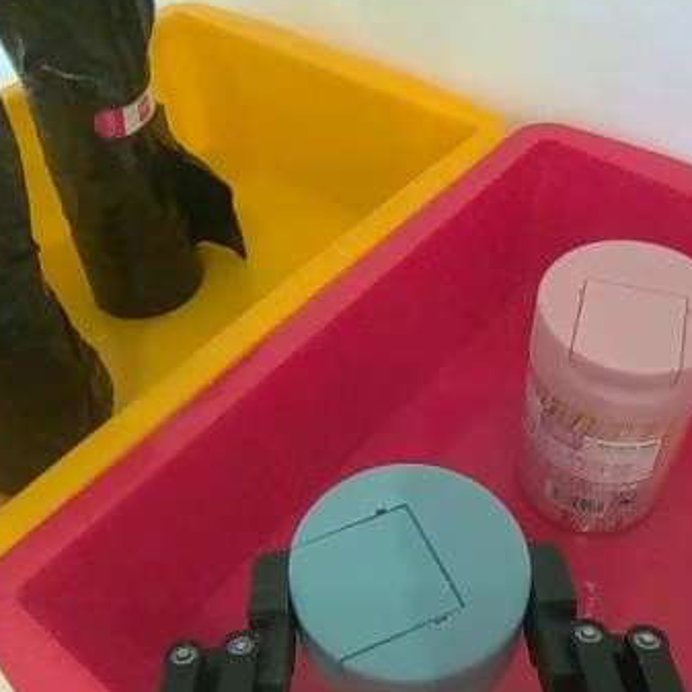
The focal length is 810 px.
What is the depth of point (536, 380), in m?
0.222
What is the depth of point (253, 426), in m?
0.219
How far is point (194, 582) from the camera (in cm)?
23.2
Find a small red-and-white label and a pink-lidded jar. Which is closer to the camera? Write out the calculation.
Small red-and-white label: pixel (124, 113), depth ≈ 25.7 cm
Pink-lidded jar: pixel (625, 380), depth ≈ 19.7 cm
Compare the depths: 19.7 < 25.7
Closer: pink-lidded jar
